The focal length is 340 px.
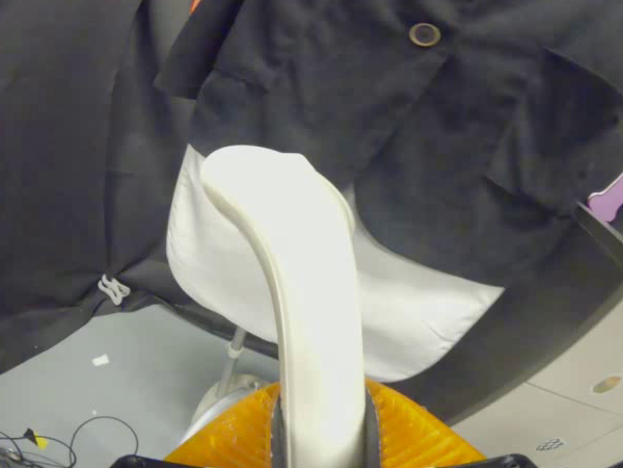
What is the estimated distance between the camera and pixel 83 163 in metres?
0.770

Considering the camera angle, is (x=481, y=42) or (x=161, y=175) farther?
(x=161, y=175)

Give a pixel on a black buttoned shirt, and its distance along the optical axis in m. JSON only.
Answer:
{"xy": [404, 79], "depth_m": 0.212}

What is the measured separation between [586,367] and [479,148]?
9.29 inches

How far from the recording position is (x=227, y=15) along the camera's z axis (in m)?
0.238

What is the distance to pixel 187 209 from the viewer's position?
12.21 inches

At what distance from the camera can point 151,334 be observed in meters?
1.181

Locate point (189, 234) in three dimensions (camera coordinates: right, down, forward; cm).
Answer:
(-12.0, -0.1, 32.0)

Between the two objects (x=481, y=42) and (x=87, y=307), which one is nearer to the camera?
(x=481, y=42)

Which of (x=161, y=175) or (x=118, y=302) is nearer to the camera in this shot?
(x=161, y=175)

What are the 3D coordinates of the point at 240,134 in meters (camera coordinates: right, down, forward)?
(-0.059, -0.095, 0.268)

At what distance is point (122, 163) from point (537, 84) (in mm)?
998

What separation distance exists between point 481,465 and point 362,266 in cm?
22.4

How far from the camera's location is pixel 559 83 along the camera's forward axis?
180 millimetres

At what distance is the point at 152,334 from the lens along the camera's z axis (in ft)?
3.880

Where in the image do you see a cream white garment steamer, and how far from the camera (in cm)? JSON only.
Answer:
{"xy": [305, 287], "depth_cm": 11.7}

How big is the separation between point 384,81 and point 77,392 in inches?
49.13

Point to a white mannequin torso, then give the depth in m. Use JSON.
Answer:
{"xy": [425, 308], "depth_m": 0.282}

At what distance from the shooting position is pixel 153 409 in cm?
88.5

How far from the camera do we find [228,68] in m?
0.249
